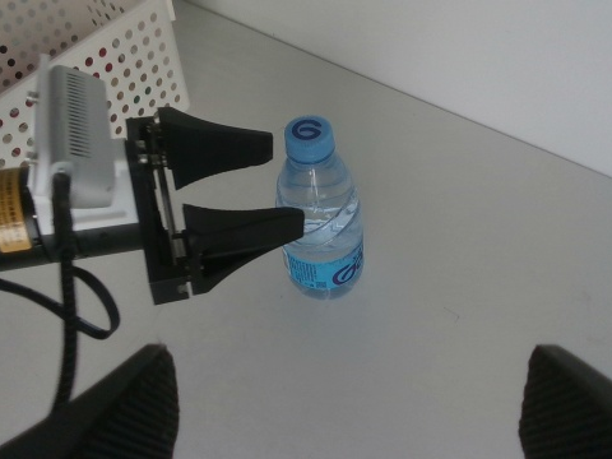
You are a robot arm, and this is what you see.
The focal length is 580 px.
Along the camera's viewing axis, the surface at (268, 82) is 676 mm out.
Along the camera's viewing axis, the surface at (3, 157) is 480 mm out.
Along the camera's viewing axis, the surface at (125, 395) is 93 mm out.
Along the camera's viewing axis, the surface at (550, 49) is 499 mm out.
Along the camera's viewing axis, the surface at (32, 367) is 476 mm out.
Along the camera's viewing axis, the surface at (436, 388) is 432 mm out.
